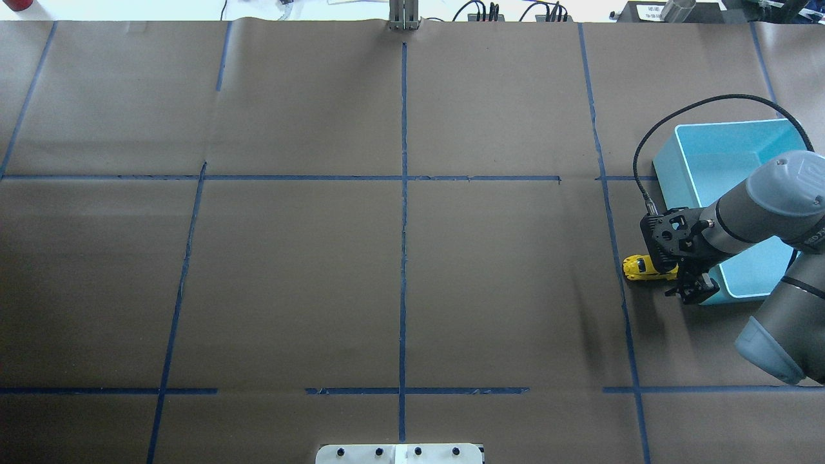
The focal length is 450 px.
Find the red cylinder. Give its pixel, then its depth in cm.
(18, 5), 116.6 cm
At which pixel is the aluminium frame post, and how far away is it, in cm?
(403, 14), 99.3 cm
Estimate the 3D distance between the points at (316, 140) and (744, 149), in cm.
87.3
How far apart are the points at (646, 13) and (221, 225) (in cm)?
109.0
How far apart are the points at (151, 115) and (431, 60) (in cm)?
60.6
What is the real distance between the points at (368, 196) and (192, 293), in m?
0.368
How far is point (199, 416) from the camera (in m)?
0.738
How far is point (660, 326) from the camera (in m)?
0.795
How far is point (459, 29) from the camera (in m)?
1.030
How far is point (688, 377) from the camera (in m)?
0.767
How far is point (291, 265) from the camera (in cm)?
83.1
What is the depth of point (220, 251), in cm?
84.0
